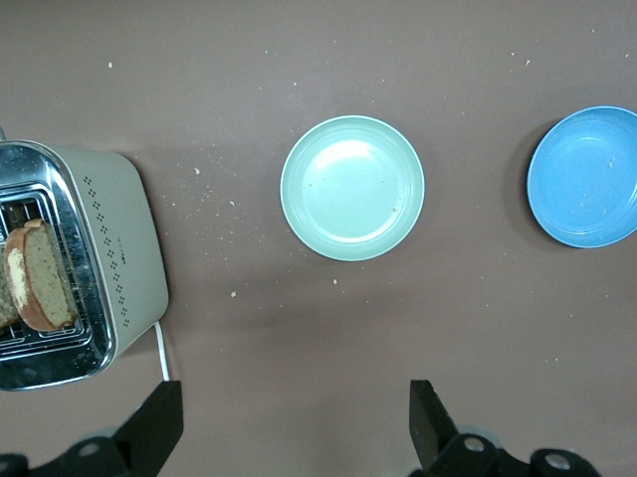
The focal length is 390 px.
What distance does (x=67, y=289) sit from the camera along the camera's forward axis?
0.37 m

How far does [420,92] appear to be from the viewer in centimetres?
52.8

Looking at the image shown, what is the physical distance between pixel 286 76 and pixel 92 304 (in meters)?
0.37

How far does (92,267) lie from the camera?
0.38 m

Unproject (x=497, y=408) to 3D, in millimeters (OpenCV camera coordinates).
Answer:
(281, 266, 612)

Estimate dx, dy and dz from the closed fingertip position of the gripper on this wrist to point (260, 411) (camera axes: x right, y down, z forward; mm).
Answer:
(-85, 202, 435)

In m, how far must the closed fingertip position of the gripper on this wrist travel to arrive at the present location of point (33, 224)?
0.33

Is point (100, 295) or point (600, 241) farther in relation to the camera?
point (600, 241)

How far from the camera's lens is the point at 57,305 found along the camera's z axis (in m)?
0.36

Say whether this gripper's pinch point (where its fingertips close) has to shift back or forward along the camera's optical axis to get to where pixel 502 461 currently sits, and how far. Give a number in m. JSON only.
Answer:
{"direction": "back", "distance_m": 0.065}

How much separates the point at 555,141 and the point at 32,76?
716 millimetres

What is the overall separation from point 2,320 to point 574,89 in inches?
29.36

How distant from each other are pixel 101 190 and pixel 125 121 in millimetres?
158

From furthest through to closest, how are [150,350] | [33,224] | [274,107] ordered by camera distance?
[150,350]
[274,107]
[33,224]

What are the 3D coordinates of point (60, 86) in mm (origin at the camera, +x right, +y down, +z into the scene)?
(-349, -209, 510)

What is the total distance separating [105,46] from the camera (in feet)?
1.65

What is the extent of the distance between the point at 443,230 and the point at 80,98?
1.750 feet

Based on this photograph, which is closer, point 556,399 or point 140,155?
point 140,155

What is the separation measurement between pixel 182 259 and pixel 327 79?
12.75 inches

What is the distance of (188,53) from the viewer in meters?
0.51

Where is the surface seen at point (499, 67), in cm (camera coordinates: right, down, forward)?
(24.4, -24.2, 52.6)

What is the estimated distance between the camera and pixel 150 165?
0.53 meters

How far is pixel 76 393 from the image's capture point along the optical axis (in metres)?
0.58

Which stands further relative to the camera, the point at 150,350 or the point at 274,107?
the point at 150,350

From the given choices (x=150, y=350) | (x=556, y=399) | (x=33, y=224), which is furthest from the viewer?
(x=556, y=399)

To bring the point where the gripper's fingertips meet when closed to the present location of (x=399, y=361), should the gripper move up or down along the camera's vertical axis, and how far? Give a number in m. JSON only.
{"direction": "down", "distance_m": 0.120}

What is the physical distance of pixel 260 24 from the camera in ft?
1.66
